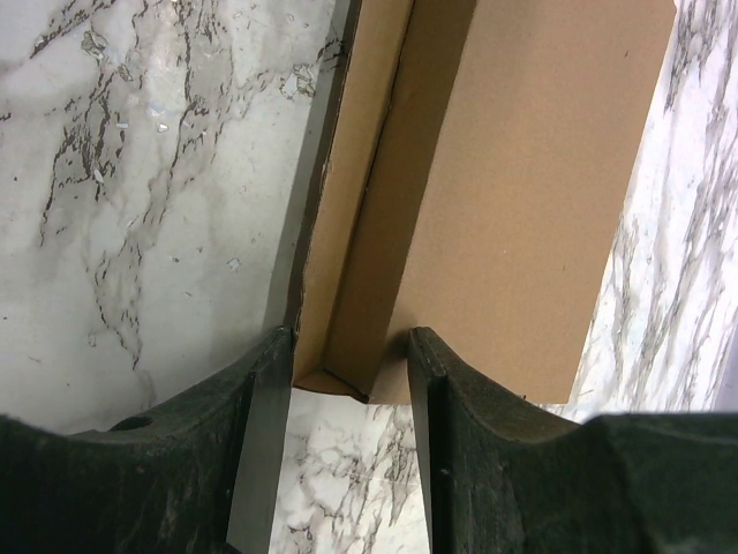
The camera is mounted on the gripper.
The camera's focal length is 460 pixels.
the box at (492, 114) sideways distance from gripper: Right 4.9 cm.
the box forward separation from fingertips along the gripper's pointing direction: 5.8 cm.
